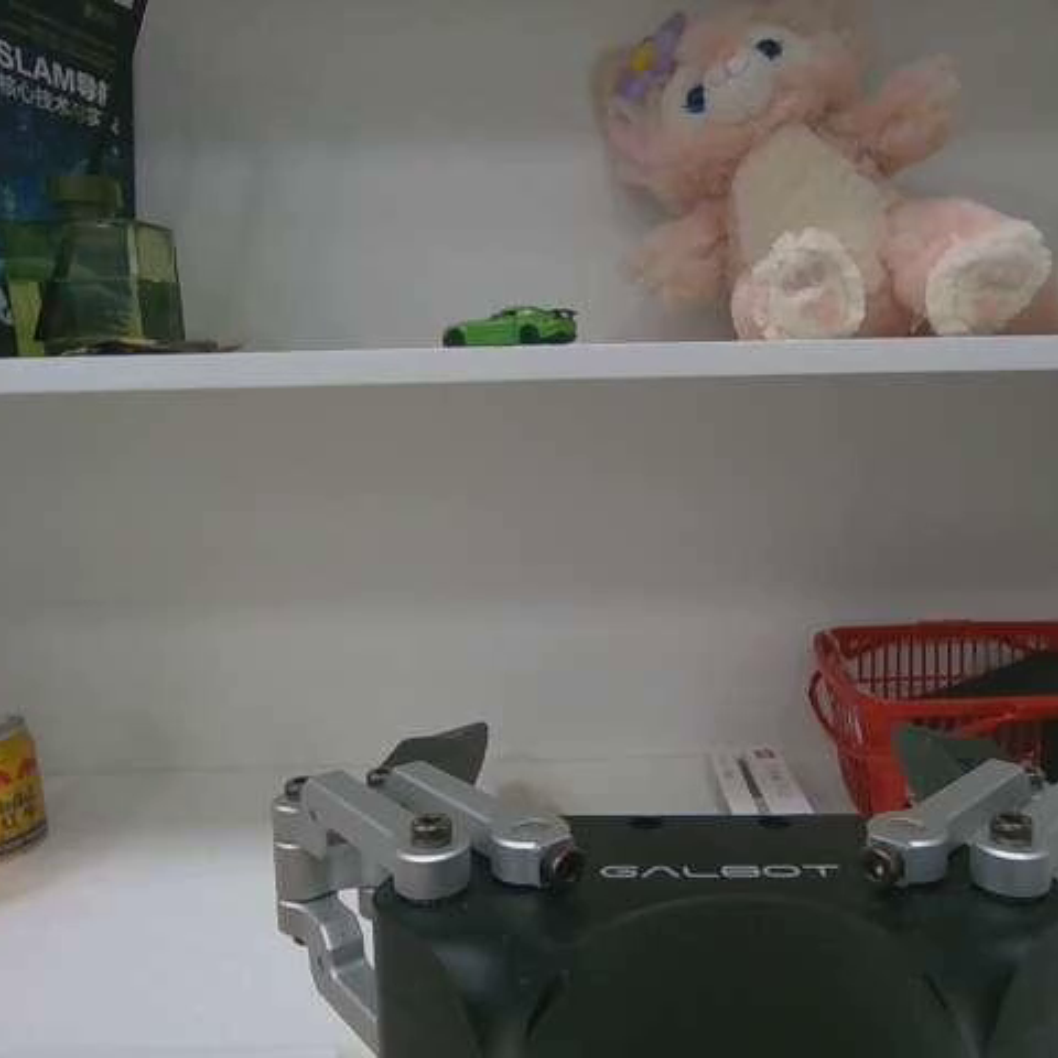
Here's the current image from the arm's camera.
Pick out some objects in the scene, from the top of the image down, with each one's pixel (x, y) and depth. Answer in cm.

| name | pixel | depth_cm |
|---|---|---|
| pink plush toy | [754, 126] | 56.8 |
| green glass bottle | [91, 278] | 55.1 |
| green toy car | [514, 325] | 50.2 |
| white box | [752, 781] | 66.1 |

